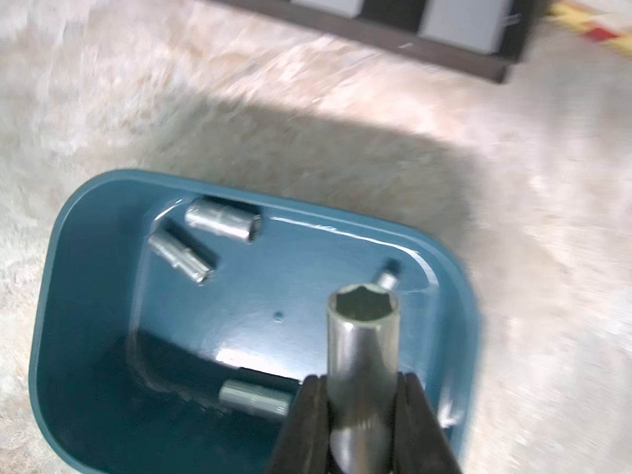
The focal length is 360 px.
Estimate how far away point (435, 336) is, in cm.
24.0
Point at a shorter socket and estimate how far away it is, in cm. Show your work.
Location: (168, 247)
Opposite edges: (150, 236), (210, 277)
Apparent span = √((210 - 150)² + (277 - 236)²) = 73 px
Actual span ≈ 5.3 cm
Distance = focal length · actual span / apparent span = 360 · 5.3 / 73 = 26.1 cm
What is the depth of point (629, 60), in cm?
22.9
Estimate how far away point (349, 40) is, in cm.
24.0
